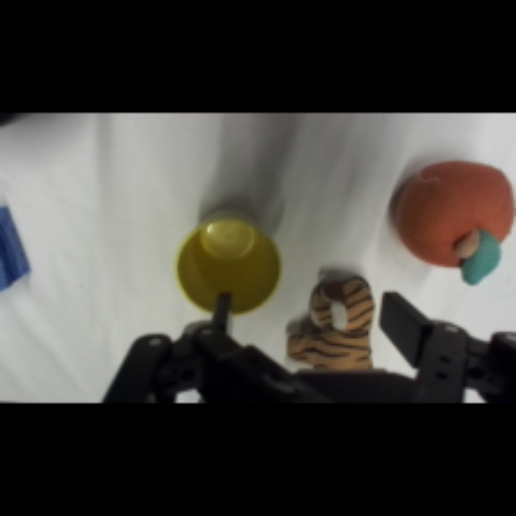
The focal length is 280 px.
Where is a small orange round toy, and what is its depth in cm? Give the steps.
Position in the image: (452, 213)
Opposite edges: (437, 263), (473, 163)
Span in the image = sqrt((473 - 437)^2 + (263 - 163)^2) = 106 px
True span ≈ 8.3 cm
Depth = focal length * true span / span in the image = 280 * 8.3 / 106 = 21.9 cm
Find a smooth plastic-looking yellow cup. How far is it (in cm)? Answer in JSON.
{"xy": [229, 252], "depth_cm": 28.4}
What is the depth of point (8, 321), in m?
0.297
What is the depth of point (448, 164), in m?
0.232
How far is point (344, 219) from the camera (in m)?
0.284
